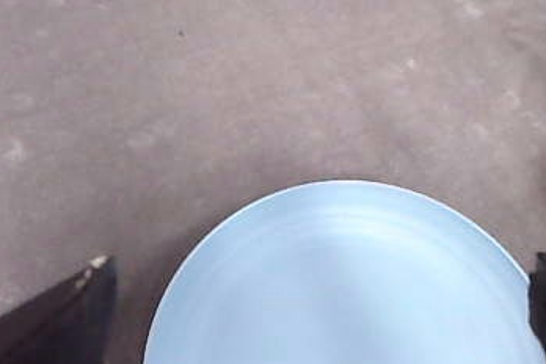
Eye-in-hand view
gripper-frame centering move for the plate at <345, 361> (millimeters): right: 11 and down: 161
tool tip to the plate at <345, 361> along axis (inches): 7.2
